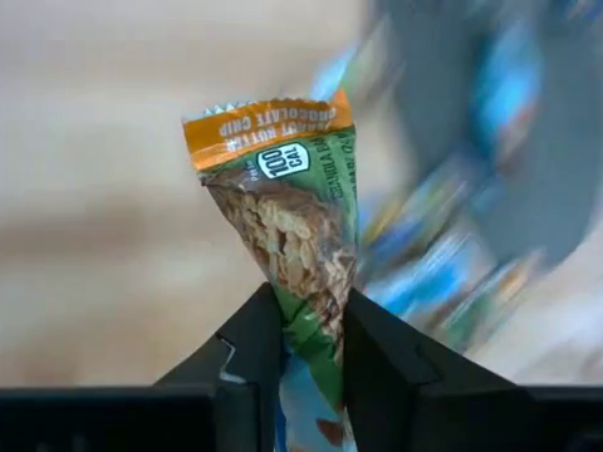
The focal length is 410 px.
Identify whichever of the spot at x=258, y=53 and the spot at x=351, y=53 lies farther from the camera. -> spot at x=351, y=53
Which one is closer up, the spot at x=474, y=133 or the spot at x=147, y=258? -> spot at x=147, y=258
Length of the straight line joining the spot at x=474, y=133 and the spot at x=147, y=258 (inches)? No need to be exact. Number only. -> 10
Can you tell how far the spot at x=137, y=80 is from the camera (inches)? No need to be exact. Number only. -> 7
